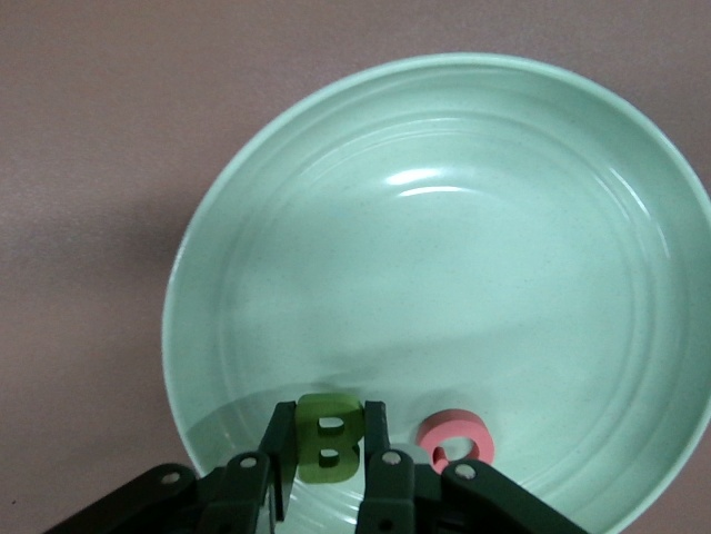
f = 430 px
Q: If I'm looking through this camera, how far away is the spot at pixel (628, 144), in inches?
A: 5.5 in or so.
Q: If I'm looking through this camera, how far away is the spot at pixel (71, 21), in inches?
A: 5.8 in or so.
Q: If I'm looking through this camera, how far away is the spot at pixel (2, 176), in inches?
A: 6.2 in or so.
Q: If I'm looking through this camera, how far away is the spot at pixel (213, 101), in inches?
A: 6.1 in or so.
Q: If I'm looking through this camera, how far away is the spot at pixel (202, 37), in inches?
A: 5.9 in or so.
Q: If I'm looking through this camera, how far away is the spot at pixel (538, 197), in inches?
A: 6.3 in or so.
